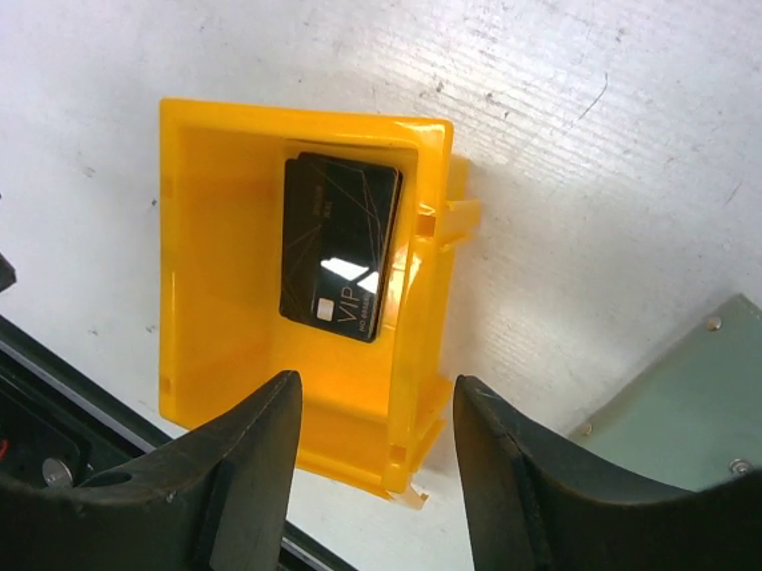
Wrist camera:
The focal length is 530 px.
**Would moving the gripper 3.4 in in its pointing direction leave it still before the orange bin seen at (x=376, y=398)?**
Nope

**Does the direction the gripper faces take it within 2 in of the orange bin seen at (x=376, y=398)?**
Nope

